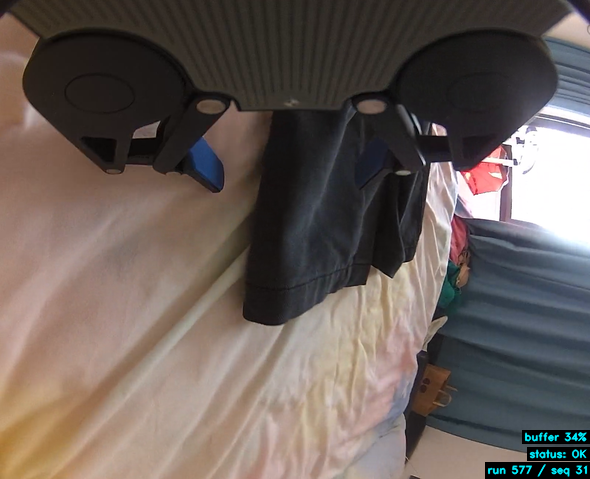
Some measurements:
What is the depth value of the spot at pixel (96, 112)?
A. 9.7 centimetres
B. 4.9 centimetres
B

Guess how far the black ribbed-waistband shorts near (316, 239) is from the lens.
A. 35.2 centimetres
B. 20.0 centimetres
B

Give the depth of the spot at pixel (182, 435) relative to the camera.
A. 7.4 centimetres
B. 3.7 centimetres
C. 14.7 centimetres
C

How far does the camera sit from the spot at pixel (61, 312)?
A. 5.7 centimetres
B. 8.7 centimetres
B

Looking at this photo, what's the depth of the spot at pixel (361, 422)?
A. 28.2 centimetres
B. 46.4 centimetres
B

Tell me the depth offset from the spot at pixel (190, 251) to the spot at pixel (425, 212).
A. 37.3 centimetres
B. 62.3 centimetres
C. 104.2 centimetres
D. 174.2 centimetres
A

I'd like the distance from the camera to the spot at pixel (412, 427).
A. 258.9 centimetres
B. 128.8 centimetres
B

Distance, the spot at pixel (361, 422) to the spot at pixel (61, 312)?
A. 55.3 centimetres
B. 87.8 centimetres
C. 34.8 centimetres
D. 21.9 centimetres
A

